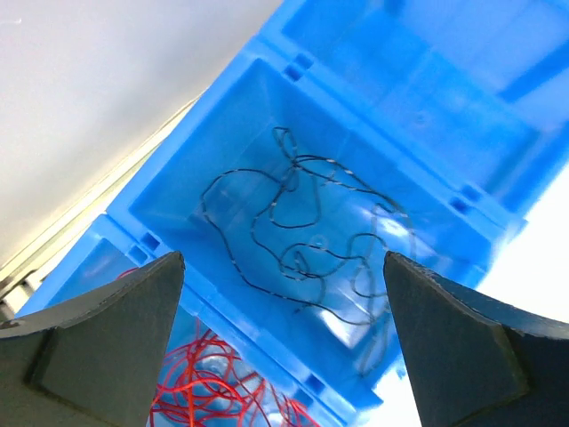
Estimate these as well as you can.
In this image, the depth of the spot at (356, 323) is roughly 31.6 centimetres.
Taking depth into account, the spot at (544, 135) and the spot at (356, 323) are 24.0 centimetres apart.
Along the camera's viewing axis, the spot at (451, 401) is 8.8 centimetres out.
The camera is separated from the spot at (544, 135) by 30.8 centimetres.
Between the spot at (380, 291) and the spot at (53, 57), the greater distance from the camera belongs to the spot at (380, 291).
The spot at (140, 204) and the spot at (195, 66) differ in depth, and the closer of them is the spot at (140, 204).
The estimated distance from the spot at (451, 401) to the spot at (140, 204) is 20.9 centimetres.
